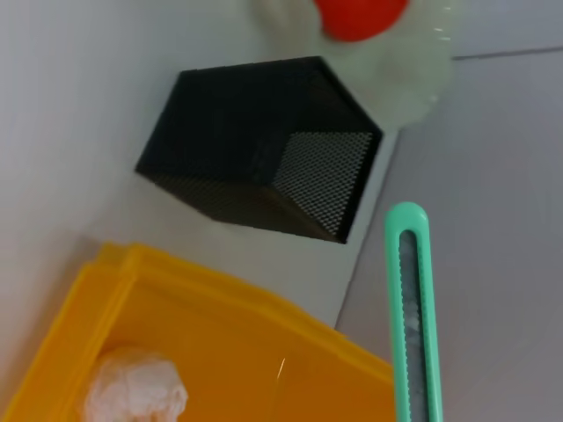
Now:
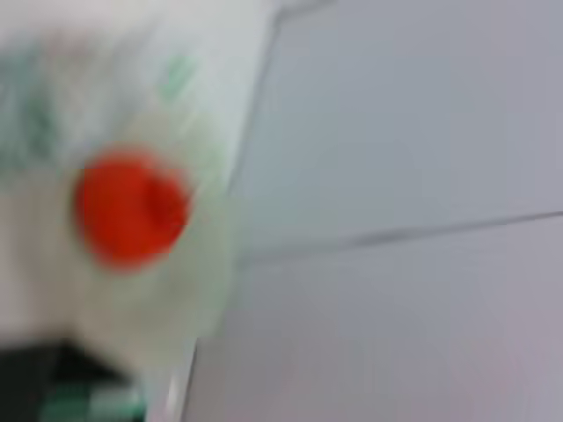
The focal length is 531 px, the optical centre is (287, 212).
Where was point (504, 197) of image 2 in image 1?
out of view
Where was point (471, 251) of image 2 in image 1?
out of view
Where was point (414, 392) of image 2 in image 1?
out of view
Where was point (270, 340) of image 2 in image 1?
[464, 163]
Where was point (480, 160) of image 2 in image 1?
out of view
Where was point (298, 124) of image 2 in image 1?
out of view
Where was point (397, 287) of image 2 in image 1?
out of view
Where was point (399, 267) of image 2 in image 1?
out of view
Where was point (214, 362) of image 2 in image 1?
[402, 181]
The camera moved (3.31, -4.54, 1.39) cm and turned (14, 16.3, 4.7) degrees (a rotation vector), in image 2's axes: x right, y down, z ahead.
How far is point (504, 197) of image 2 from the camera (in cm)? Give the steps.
In image 1: out of view, so can't triangulate
Depth ≈ 45.8 cm
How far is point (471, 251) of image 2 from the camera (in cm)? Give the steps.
In image 1: out of view, so can't triangulate
Depth ≈ 44.3 cm
